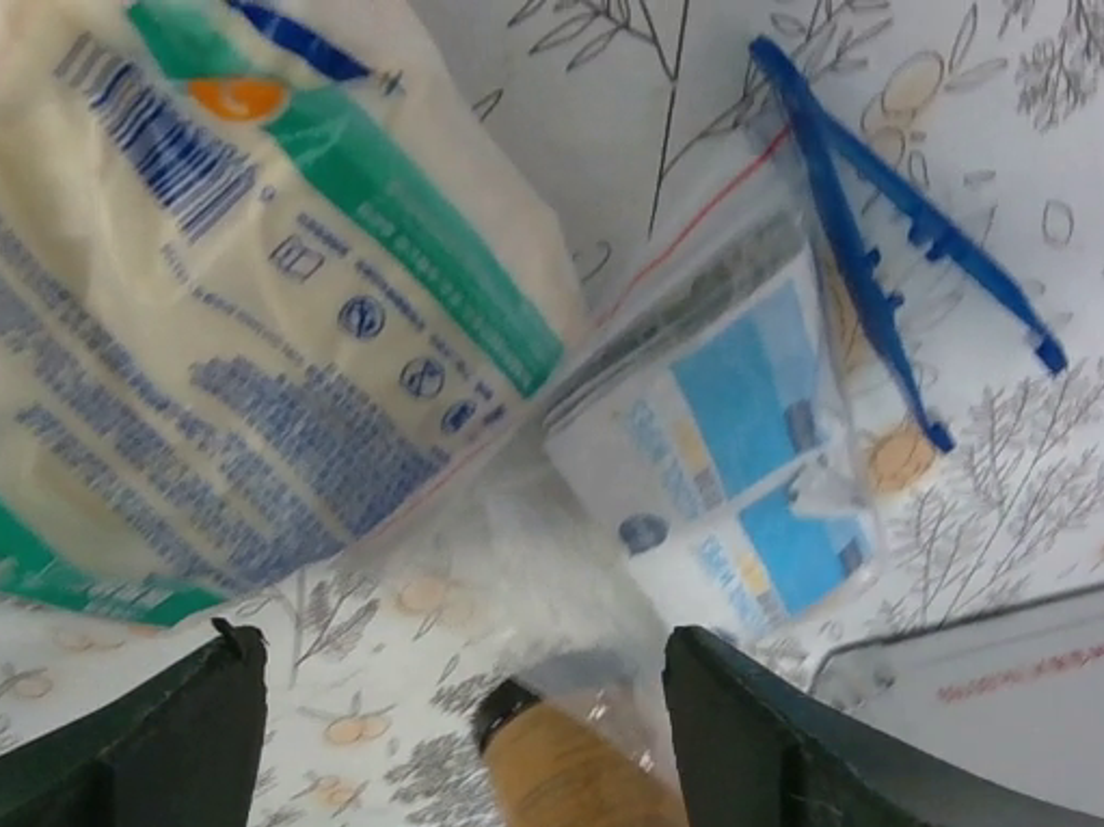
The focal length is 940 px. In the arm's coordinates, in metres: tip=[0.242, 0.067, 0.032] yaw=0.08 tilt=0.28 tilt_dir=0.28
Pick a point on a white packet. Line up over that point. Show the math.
White packet: pixel (119, 314)
Going straight down, the gripper lands at: (417, 509)
Error right in the picture ≈ -0.036 m
Error up in the picture ≈ 0.062 m
Picture right, in the arm's axes = (cos(yaw), sin(yaw)) = (cos(0.08), sin(0.08)) = (0.997, 0.080)
Picture up, in the arm's axes = (-sin(yaw), cos(yaw)) = (-0.080, 0.997)
Move = error right · picture right + error up · picture up = -0.036 · (0.997, 0.080) + 0.062 · (-0.080, 0.997) = (-0.041, 0.059) m
Target = tip + move = (0.242, 0.067) + (-0.041, 0.059) = (0.201, 0.126) m
Distance to move = √((-0.041)² + 0.059²) = 0.072 m
Lined up before the move (within 0.02 m)? 0.072 ≥ 0.02, so no
